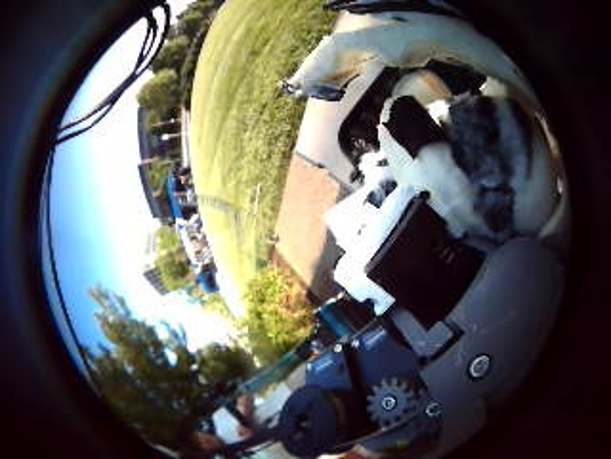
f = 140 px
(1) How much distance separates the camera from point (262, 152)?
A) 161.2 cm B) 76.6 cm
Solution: A) 161.2 cm
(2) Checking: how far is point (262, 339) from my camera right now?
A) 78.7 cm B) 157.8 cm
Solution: B) 157.8 cm
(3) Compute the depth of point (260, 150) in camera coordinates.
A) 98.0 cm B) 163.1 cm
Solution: B) 163.1 cm
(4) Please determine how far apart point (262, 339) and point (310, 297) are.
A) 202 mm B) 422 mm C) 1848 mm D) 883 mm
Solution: D) 883 mm
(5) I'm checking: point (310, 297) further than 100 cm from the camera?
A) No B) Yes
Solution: B) Yes
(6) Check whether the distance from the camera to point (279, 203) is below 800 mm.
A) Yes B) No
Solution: B) No
